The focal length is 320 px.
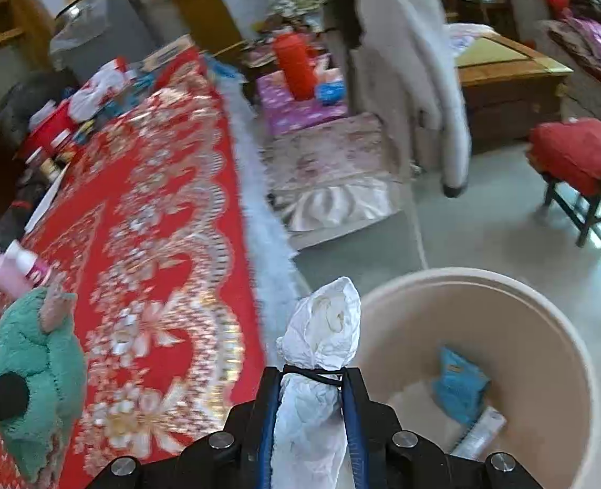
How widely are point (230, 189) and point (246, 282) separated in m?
0.17

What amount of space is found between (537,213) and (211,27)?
102.42 inches

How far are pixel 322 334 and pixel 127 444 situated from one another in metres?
0.25

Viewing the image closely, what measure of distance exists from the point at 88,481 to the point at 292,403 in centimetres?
30.0

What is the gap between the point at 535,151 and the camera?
0.91 metres

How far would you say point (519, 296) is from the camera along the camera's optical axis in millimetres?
246

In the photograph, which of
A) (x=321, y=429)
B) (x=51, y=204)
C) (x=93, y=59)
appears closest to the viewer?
(x=321, y=429)

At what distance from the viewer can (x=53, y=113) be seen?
110.2cm

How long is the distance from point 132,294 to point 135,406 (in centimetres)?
14.6

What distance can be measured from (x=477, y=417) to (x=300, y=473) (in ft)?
1.28

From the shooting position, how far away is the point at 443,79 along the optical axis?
50.5 cm

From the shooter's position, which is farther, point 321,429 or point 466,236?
point 466,236

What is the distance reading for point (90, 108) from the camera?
1124 mm

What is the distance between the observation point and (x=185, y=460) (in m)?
0.06

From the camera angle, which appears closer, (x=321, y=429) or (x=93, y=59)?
(x=321, y=429)

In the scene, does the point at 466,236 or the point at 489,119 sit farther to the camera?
the point at 489,119

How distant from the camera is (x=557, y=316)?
0.706 feet

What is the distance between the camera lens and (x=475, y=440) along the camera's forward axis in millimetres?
323

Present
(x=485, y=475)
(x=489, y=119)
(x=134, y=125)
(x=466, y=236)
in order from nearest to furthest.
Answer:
(x=485, y=475) < (x=134, y=125) < (x=466, y=236) < (x=489, y=119)

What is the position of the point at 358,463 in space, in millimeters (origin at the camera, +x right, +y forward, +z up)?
(15, 68, -55)

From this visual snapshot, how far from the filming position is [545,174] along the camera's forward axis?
35.32 inches

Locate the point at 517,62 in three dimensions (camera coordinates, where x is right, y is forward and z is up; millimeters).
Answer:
(1009, 1117, 930)

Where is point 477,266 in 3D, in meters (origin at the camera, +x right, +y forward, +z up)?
(0.626, 1.031, -0.060)
